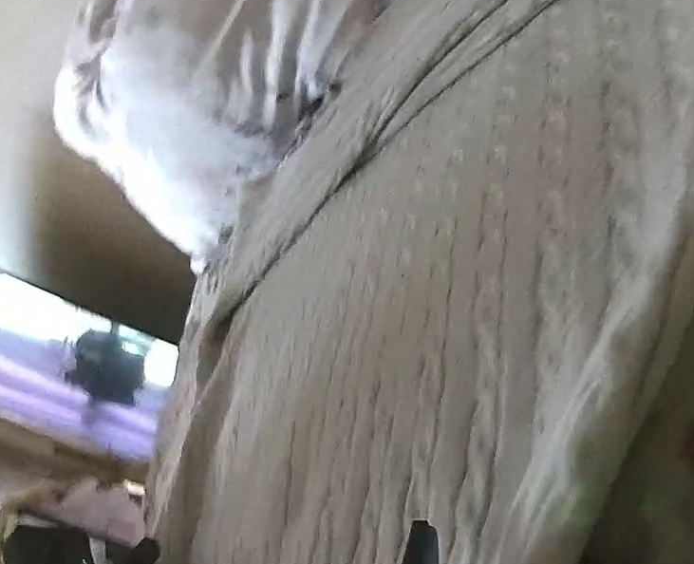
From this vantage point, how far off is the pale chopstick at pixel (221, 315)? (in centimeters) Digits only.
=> No pale chopstick in this image.
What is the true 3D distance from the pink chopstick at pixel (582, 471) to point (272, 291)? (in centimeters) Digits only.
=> Not in this picture.
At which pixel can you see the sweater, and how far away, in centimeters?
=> (467, 306), 17.6 cm
